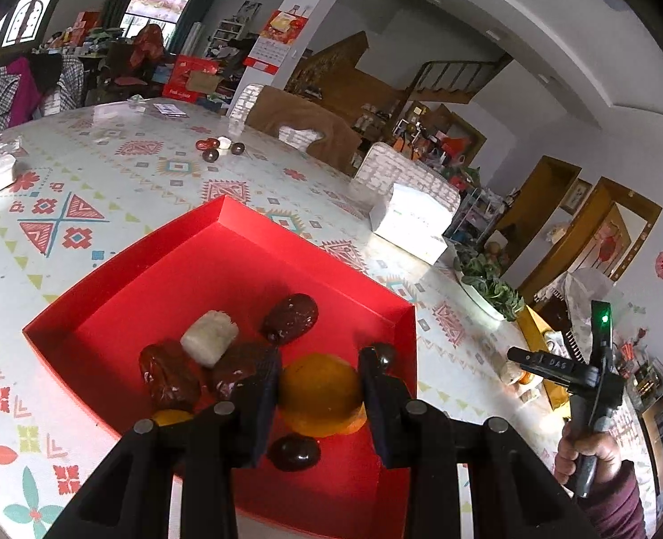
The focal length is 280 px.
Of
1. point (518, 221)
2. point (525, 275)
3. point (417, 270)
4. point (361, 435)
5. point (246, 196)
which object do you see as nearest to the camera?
point (361, 435)

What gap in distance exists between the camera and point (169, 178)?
0.30 m

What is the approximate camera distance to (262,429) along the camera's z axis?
0.07m

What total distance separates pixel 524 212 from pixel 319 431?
4066mm

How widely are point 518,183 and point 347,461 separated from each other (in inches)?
178.58

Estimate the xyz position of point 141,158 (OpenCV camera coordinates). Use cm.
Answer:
(-27.2, -16.5, 30.7)

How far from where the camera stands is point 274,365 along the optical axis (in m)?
0.10

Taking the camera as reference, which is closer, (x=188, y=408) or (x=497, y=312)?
(x=188, y=408)

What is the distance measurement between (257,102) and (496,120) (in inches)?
182.59

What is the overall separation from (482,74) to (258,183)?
16.538ft

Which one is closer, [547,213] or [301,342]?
[301,342]

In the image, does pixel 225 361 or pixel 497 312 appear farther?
pixel 497 312

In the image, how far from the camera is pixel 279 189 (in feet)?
1.41

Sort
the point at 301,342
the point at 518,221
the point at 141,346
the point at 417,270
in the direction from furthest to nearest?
the point at 518,221 → the point at 417,270 → the point at 301,342 → the point at 141,346

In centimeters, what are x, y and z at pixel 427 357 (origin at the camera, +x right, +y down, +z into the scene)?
(10.9, 9.8, 28.5)

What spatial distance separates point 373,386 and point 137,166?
15.13 inches

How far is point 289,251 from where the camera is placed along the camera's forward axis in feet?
0.91

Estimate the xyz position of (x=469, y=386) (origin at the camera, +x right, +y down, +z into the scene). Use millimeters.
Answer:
(167, 138, 281)

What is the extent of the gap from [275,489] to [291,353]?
0.10 meters

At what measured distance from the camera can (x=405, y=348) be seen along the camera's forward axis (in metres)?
0.24

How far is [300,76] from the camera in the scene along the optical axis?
9.370 ft

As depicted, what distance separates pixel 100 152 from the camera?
26.7 cm

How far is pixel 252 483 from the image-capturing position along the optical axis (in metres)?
0.11
